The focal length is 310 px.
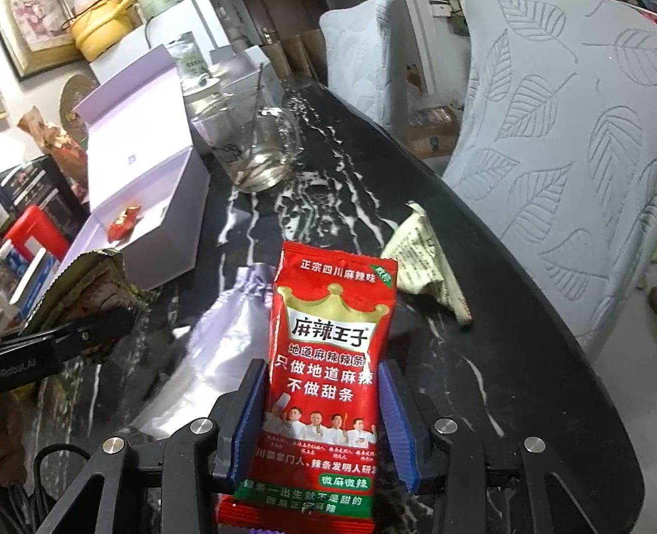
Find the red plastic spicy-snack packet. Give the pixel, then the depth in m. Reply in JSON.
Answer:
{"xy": [330, 369], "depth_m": 0.118}

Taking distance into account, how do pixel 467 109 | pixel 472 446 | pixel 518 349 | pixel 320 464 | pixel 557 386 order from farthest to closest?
pixel 467 109 → pixel 518 349 → pixel 557 386 → pixel 320 464 → pixel 472 446

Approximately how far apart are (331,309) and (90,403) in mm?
258

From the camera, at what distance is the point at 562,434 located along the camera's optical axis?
0.335ft

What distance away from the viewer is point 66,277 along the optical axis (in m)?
0.131

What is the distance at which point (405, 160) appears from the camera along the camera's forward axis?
30.2 cm

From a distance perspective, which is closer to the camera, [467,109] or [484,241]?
[484,241]

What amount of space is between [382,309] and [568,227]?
34.7 cm

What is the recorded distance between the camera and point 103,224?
426mm

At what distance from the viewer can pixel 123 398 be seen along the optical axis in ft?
0.648

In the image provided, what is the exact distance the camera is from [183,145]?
404 millimetres

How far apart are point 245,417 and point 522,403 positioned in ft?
0.434

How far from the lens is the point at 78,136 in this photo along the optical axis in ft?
1.824

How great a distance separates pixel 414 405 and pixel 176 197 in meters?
0.307

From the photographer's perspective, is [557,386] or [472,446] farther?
[557,386]

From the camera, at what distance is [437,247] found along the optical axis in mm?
166

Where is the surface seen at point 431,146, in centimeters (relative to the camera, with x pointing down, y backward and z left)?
(-68.2, -157.7, -58.1)

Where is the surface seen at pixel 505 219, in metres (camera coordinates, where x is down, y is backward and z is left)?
(-0.076, -0.417, -0.273)
